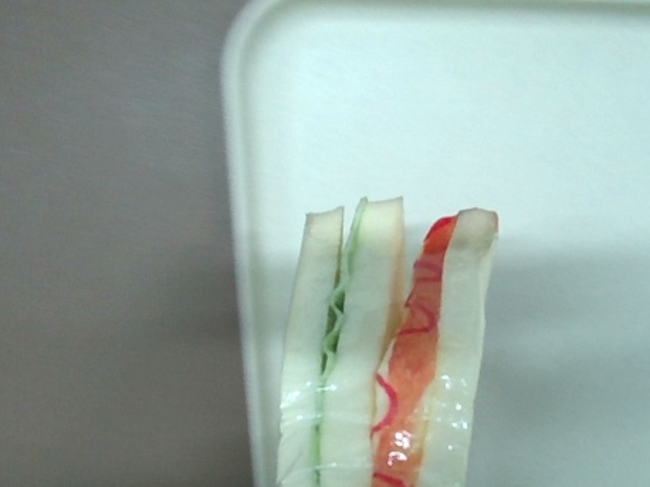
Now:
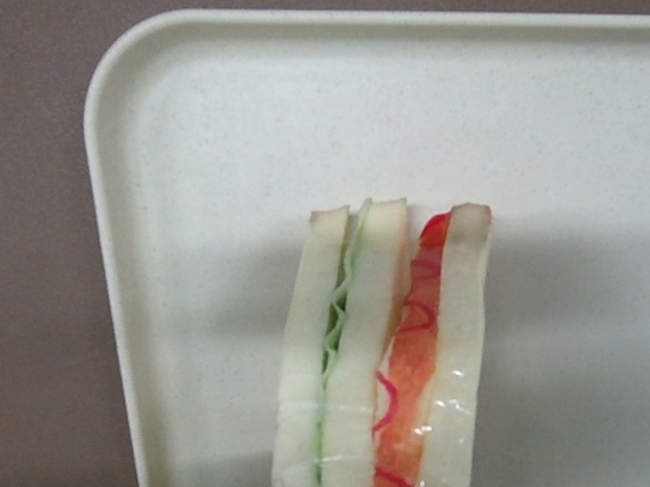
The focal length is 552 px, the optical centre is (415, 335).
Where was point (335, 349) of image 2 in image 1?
moved
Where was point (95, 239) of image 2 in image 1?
[214, 160]
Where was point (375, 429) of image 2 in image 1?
moved
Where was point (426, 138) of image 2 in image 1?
[480, 90]
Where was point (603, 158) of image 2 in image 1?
[617, 112]
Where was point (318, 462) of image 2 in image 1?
moved
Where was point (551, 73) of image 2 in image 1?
[579, 43]
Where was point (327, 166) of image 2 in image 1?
[402, 109]
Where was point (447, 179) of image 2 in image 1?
[495, 124]
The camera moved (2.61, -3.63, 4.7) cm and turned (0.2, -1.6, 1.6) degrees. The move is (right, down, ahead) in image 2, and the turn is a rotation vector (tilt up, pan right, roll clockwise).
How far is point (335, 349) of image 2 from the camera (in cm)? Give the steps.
Same point in image 1: it moved, so can't triangulate
Depth by eye ≈ 13.0 cm
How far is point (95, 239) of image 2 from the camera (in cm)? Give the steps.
Same point in image 1: (214, 160)
Lens distortion: small
Without the rotation = (214, 160) rotated by (-0.2, 1.6, -1.6) degrees = (227, 169)
Parallax in x = 227 − 95 = 132 px
Pixels from centre = 227 − 415 = -188 px
Depth = (focal length × move right − pixels from centre × move ahead) / parallax = (552 × 2.61 − (-188) × 4.7) / 132 = (1440.72 − (-883.6)) / 132 = 2324.32 / 132 = 17.6 cm
